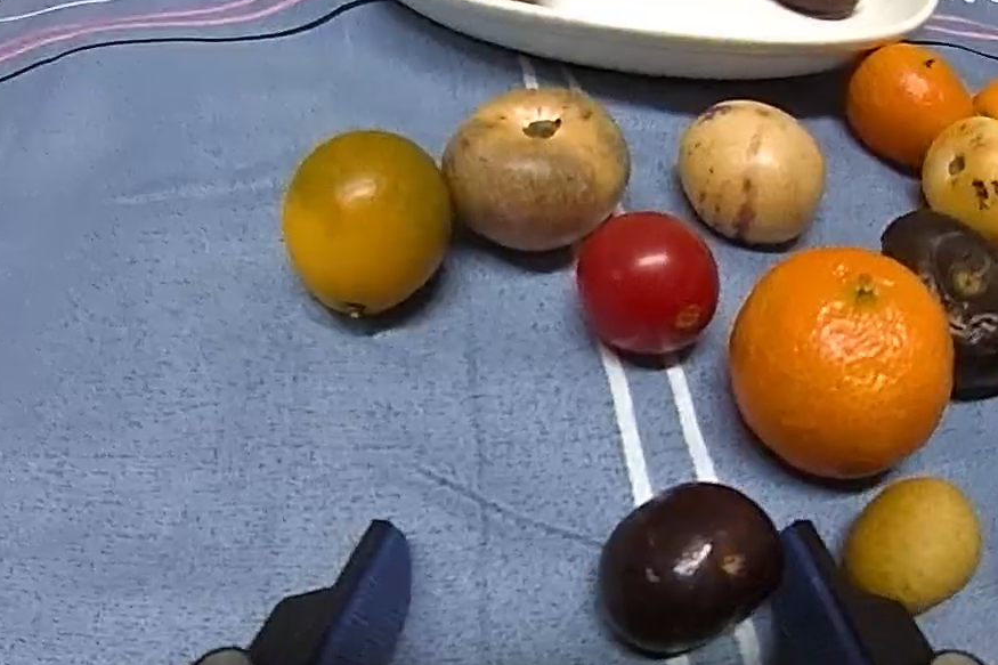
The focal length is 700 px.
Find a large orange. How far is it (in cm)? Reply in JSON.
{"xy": [838, 363], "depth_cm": 11.6}
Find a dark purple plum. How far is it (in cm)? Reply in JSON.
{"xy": [687, 564], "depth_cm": 10.2}
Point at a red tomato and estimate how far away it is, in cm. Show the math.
Position in the image: (647, 283)
Opposite edges: (635, 212), (662, 359)
Span in the image = sqrt((662 - 635)**2 + (359 - 212)**2) = 149 px
True span ~ 3.1 cm
Depth = focal length * true span / span in the image = 700 * 3.1 / 149 = 14.6 cm
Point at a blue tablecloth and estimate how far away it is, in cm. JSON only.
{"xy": [131, 426], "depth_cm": 12.9}
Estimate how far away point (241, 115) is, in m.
0.196
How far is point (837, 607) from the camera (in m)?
0.088
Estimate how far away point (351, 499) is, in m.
0.126
